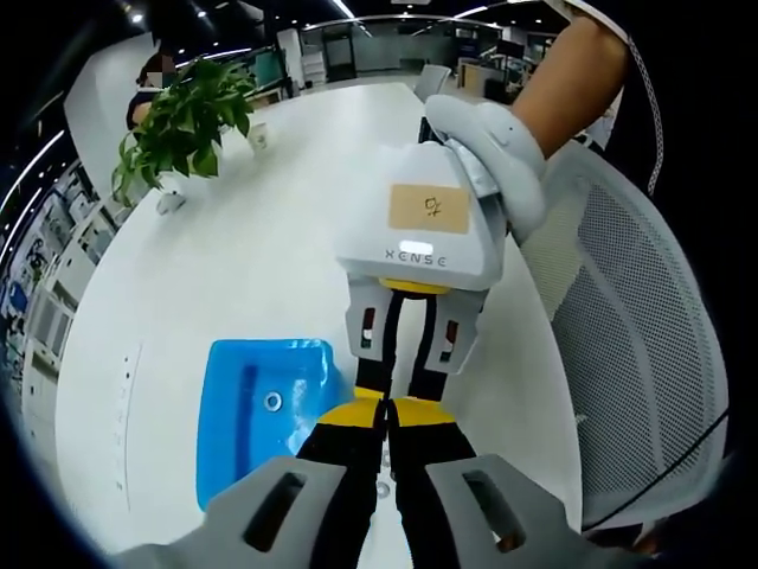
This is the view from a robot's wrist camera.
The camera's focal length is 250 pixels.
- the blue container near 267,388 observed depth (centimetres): 21
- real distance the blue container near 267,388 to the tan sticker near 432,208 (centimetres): 23
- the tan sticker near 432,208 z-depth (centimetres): 7
